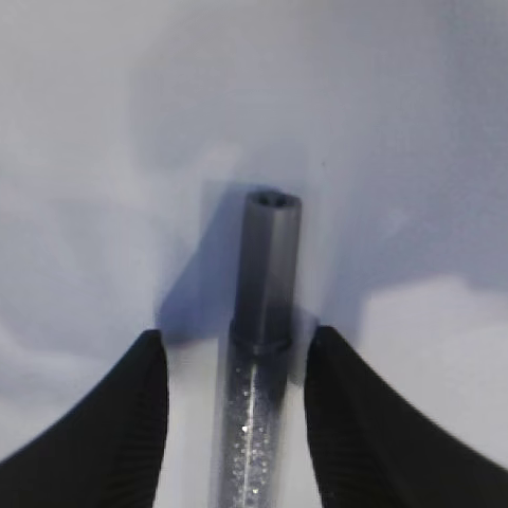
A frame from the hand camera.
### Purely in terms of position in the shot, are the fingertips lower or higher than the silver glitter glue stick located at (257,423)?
higher

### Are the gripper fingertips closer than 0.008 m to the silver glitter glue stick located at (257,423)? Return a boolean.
false

